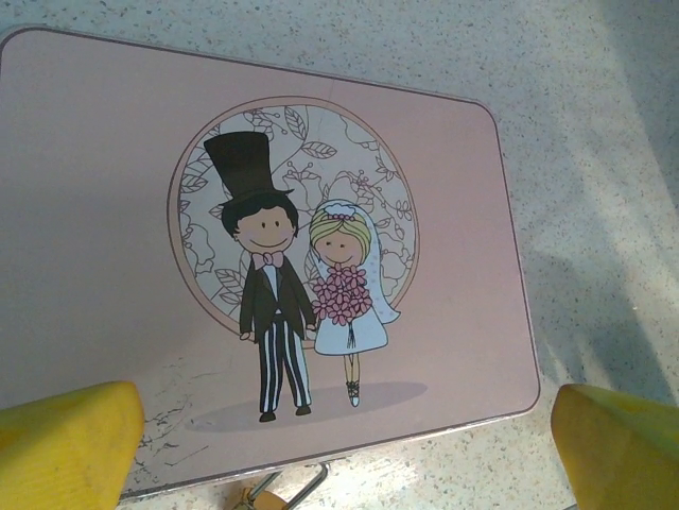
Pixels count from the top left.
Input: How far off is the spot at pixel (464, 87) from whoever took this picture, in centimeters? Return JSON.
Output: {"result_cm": 36.2}
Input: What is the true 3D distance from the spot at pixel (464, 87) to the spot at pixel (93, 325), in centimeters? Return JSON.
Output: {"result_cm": 34.0}
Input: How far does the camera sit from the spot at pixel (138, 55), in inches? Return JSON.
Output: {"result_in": 6.7}
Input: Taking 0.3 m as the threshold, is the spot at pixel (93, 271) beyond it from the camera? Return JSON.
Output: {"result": false}
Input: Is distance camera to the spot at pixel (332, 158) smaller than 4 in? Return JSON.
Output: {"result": false}
